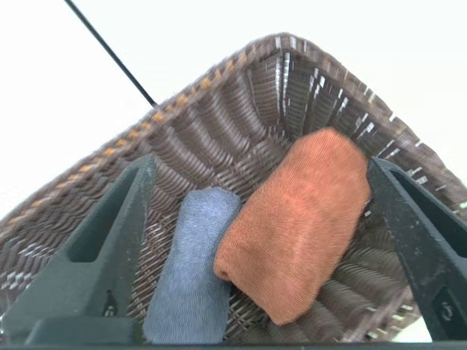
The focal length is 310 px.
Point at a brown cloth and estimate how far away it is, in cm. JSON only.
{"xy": [287, 237], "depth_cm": 19.9}
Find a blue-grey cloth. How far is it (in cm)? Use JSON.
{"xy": [186, 320], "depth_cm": 21.7}
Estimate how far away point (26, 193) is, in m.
0.359
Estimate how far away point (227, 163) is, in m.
0.302
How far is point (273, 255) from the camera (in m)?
0.198
